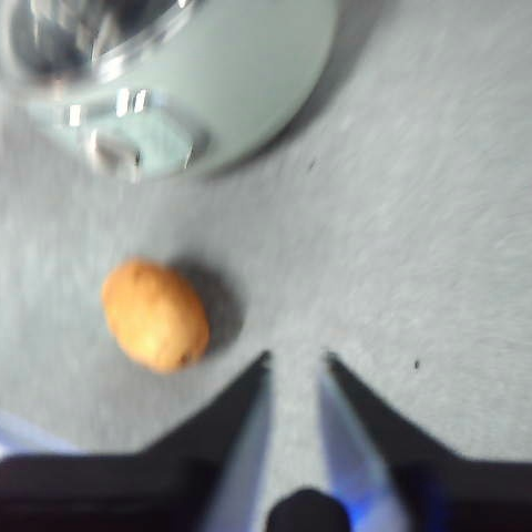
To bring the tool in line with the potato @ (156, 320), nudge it left.
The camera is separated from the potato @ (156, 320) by 32.7 cm.
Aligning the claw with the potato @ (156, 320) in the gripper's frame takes 9.5 cm left and 8.0 cm down.
